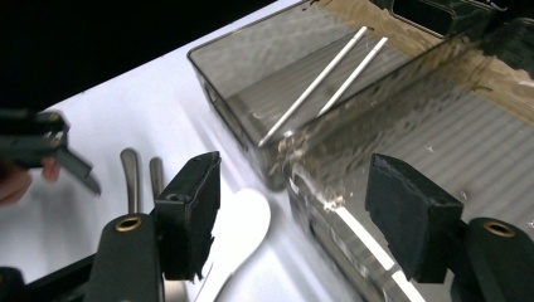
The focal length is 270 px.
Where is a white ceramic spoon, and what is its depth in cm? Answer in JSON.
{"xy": [243, 217], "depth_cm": 24.0}
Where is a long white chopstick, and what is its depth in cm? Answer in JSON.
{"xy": [336, 59], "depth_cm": 35.6}
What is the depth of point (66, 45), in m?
0.586
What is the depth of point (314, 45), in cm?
36.5
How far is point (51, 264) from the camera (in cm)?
25.2
